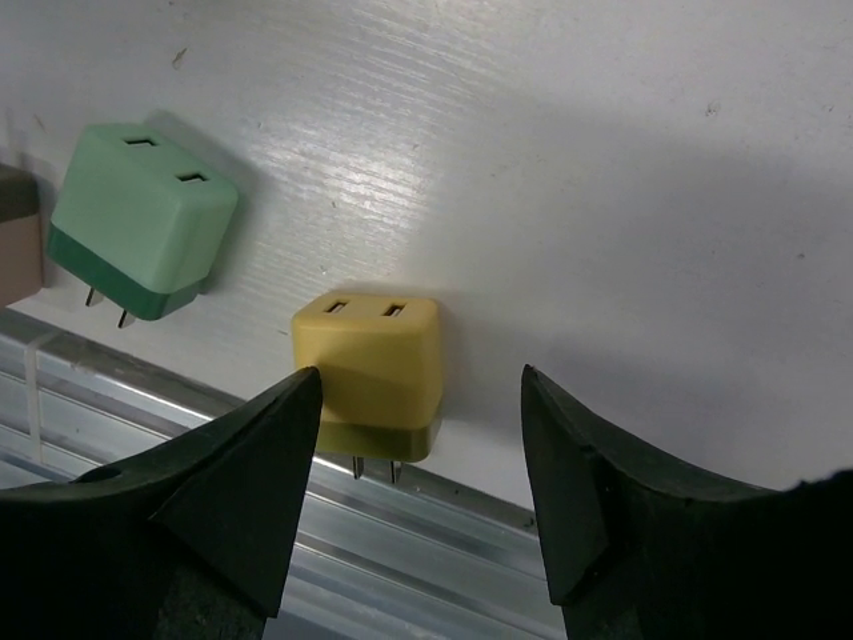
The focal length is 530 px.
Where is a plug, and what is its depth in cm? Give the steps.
Pixel: (143, 212)
Edges: (107, 297), (169, 142)
Span in the image = sqrt((169 - 107)**2 + (297 - 142)**2) = 167 px
True span ~ 4.9 cm
Distance = focal length * true span / span in the image = 530 * 4.9 / 167 = 15.6 cm
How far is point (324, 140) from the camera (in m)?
0.15
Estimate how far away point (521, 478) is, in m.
0.18
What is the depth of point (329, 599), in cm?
22.3
